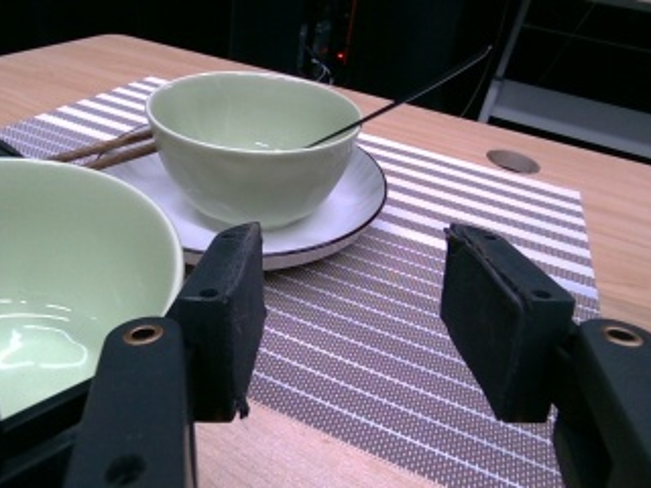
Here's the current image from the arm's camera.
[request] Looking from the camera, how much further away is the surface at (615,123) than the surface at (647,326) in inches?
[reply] 52.7 inches.
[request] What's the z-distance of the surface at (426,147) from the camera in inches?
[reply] 16.5 inches.
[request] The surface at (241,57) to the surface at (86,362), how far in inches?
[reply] 57.4 inches.
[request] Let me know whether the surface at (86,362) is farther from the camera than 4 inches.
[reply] Yes.
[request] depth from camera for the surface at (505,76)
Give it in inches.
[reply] 65.3 inches.
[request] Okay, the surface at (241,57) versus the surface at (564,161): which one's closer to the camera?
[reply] The surface at (564,161).
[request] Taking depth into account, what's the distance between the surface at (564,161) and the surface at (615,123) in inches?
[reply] 57.3 inches.
